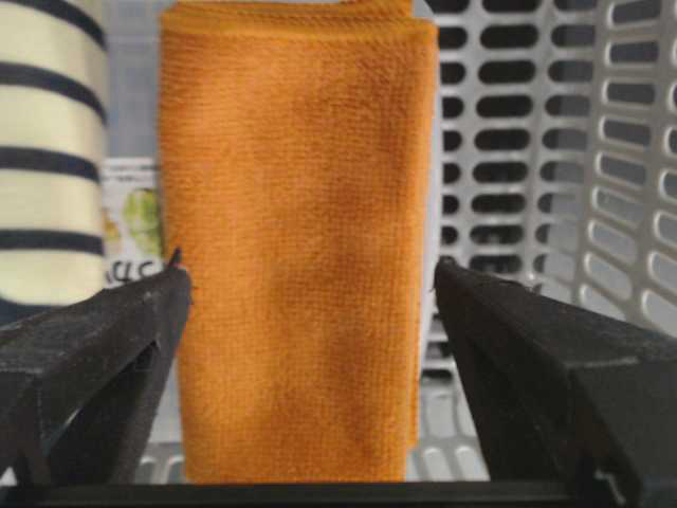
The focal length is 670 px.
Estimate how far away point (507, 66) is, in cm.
25.3
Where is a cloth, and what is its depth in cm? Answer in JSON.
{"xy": [297, 243], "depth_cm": 18.0}
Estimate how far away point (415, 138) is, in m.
0.169
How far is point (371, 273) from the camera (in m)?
0.179
